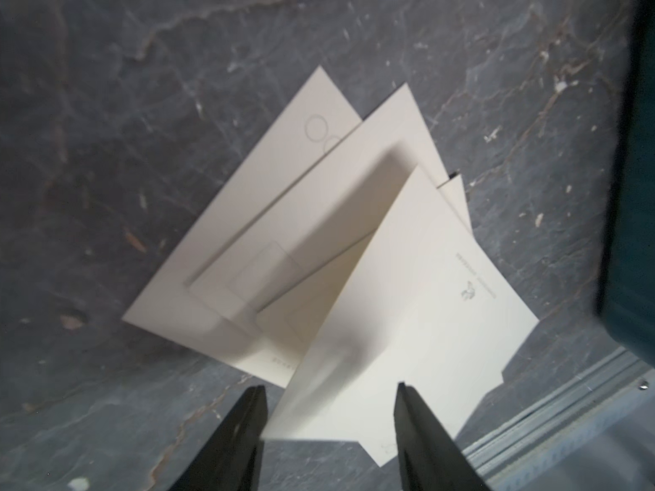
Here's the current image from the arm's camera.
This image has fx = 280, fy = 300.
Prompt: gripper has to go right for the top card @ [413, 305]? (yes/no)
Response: yes

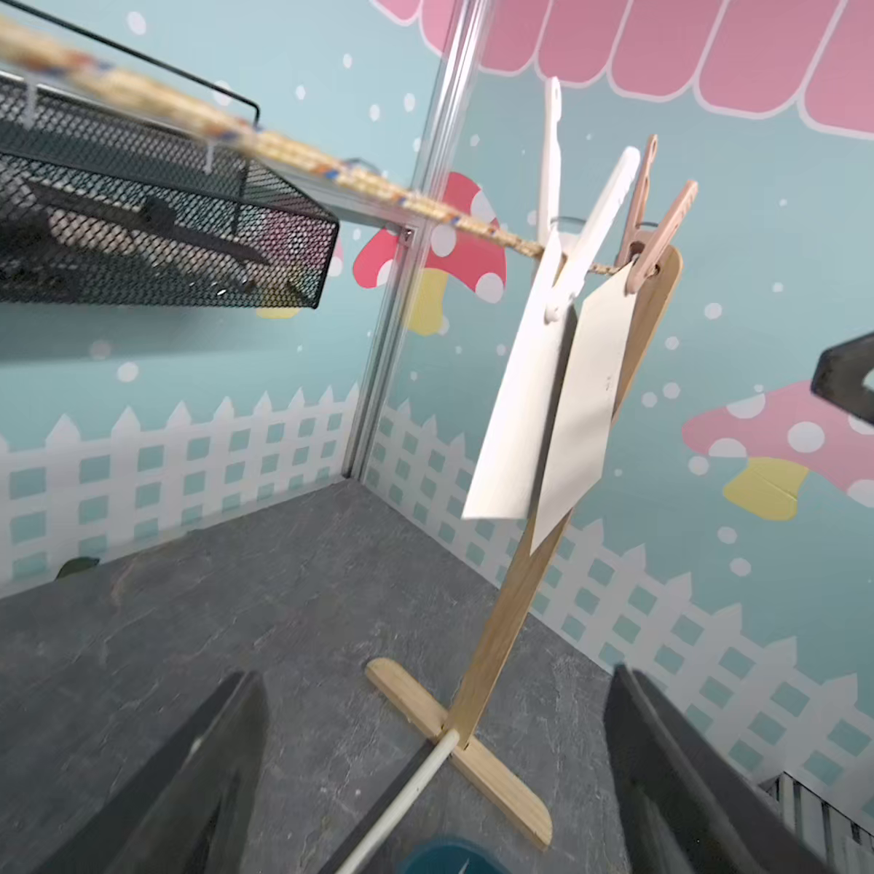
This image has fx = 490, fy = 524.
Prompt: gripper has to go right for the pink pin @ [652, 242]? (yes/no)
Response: yes

